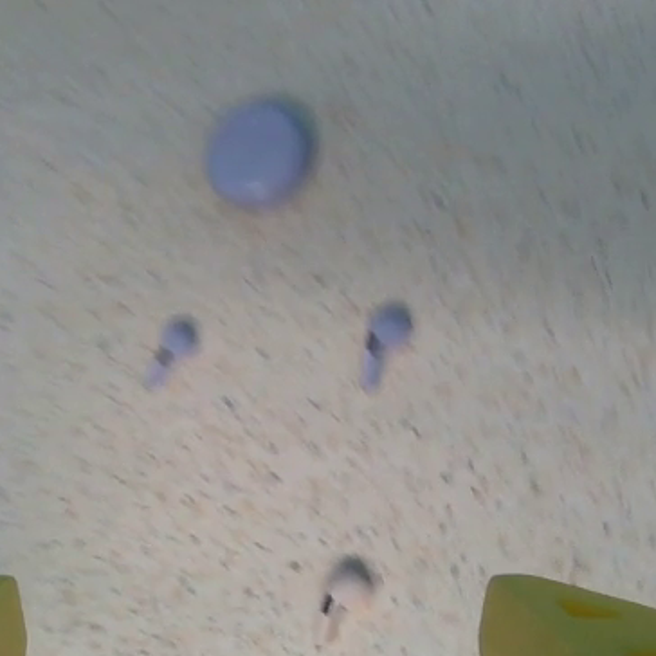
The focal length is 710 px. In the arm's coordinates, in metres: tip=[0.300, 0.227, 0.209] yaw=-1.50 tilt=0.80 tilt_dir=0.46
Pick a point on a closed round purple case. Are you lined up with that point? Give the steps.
Closed round purple case: at (260, 152)
Going straight down, the gripper lands at: (436, 563)
Offset right in the picture ≈ -0.058 m
Offset up in the picture ≈ 0.174 m
Picture right, in the arm's axes = (cos(yaw), sin(yaw)) = (cos(-1.50), sin(-1.50)) = (0.071, -0.997)
Picture up, in the arm's axes = (-sin(yaw), cos(yaw)) = (0.997, 0.071)
Move = offset right × picture right + offset up × picture up = -0.058 × (0.071, -0.997) + 0.174 × (0.997, 0.071) = (0.169, 0.070) m
Target = tip + move = (0.300, 0.227) + (0.169, 0.070) = (0.469, 0.297) m
Distance to move = √(0.169² + 0.070²) = 0.183 m
Lined up (within 0.02 m)? 0.183 ≥ 0.02, so no
